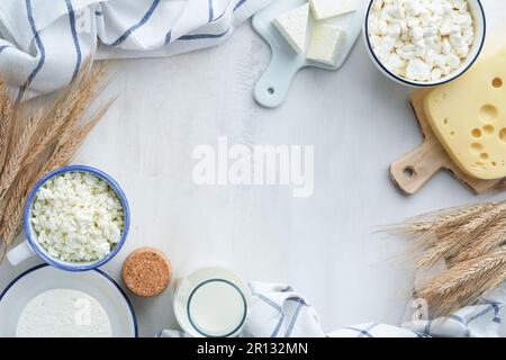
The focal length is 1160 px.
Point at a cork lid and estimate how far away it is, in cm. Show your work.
Position in the image: (146, 271)
Opposite edges: (144, 296), (150, 248)
Size in pixels = sqrt((150 - 144)**2 + (296 - 248)**2) = 48 px
Actual size ~ 4.5 cm
Distance from the camera = focal length * actual size / size in pixels = 1160 * 4.5 / 48 = 108.8 cm
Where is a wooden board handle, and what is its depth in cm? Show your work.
Position in the image: (417, 167)
Opposite edges: (396, 183), (441, 147)
Size in pixels = sqrt((441 - 396)**2 + (183 - 147)**2) = 58 px
Actual size ~ 5.6 cm
Distance from the camera = focal length * actual size / size in pixels = 1160 * 5.6 / 58 = 112.0 cm
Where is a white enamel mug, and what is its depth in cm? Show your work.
Position in the image: (41, 251)
Opposite edges: (11, 263), (120, 189)
Size in pixels = sqrt((120 - 11)**2 + (263 - 189)**2) = 132 px
Actual size ~ 11.9 cm
Distance from the camera = focal length * actual size / size in pixels = 1160 * 11.9 / 132 = 104.6 cm
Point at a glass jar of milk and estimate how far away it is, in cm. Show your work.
Position in the image: (211, 303)
Opposite edges: (174, 302), (249, 304)
Size in pixels = sqrt((249 - 174)**2 + (304 - 302)**2) = 75 px
Actual size ~ 6.8 cm
Distance from the camera = focal length * actual size / size in pixels = 1160 * 6.8 / 75 = 105.2 cm
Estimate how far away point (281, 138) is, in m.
1.127
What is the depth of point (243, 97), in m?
1.123
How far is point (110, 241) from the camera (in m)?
1.047
